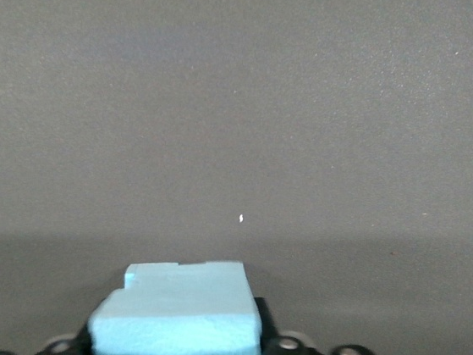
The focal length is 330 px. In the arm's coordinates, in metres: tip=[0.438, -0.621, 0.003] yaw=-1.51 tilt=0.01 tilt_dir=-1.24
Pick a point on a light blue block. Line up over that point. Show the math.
Light blue block: pixel (177, 335)
Spot straight below the gripper: (184, 326)
Error right in the image ~ 0.001 m
Error up in the image ~ 0.020 m, after correcting for the viewing angle (in raw pixels, the point is below the landing spot)
Image right, in the arm's axes = (cos(yaw), sin(yaw)) = (cos(-1.51), sin(-1.51)) = (0.061, -0.998)
Image up, in the arm's axes = (-sin(yaw), cos(yaw)) = (0.998, 0.061)
Move = error right * image right + error up * image up = 0.001 * (0.061, -0.998) + 0.020 * (0.998, 0.061) = (0.020, 0.000) m
New position = tip + move = (0.438, -0.621) + (0.020, 0.000) = (0.458, -0.621) m
Distance to move = sqrt(0.020**2 + 0.000**2) = 0.02000 m
Lined up before the move (within 0.02 m)? 0.02000 >= 0.02, so no
